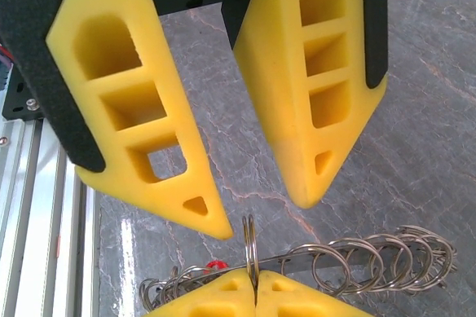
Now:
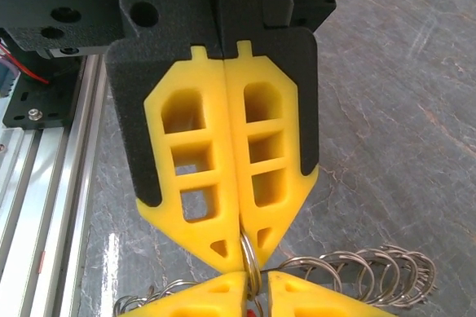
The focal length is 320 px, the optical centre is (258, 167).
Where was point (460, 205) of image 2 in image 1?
[468, 156]
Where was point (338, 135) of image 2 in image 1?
hidden
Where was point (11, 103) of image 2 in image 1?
[8, 95]
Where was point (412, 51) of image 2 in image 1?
[410, 4]
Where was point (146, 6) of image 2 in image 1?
moved
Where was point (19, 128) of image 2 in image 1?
[20, 119]
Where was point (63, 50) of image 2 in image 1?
moved
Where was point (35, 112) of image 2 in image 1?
[32, 102]
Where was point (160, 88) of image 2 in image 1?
moved
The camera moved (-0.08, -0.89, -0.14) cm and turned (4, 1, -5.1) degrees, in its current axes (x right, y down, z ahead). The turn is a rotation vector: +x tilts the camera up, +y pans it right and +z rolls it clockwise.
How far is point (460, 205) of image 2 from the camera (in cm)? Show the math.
Match in image 1: (468, 156)
Lens distortion: small
Corrected for the turn = (468, 156) rotated by (-4, -1, 5.1) degrees = (460, 197)
Parallax in y = 197 - 205 = -8 px, too small to triangulate
Depth by eye ≈ 31.9 cm
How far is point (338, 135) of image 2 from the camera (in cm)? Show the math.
Match in image 1: hidden, so can't triangulate
Depth by eye ≈ 36.7 cm
